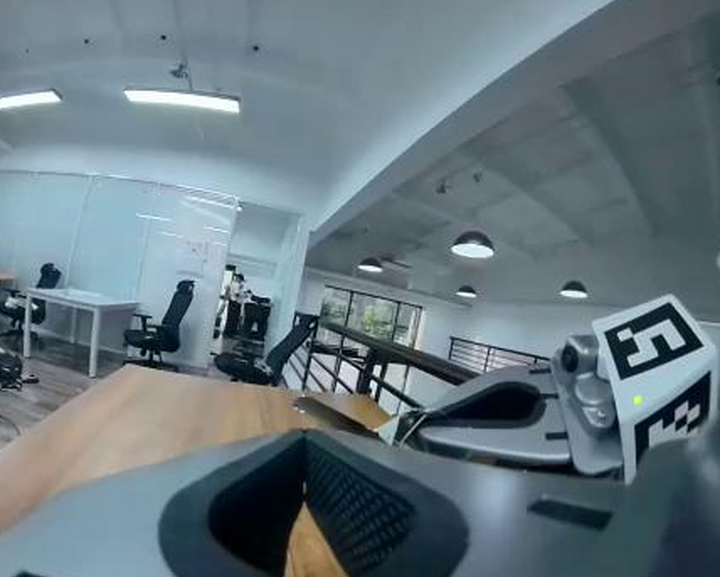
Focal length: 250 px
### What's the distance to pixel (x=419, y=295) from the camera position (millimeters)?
Roughly 5471 millimeters from the viewpoint.

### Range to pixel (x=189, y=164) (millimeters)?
Approximately 2651 millimeters.

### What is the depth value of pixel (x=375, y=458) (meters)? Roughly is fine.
That's 0.08 meters.

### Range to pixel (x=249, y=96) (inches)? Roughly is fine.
Pixel (x=249, y=96) sits about 90 inches away.

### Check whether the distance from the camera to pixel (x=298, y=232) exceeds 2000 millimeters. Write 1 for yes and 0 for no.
1

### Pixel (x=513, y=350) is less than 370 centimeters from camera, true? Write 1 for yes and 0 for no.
0

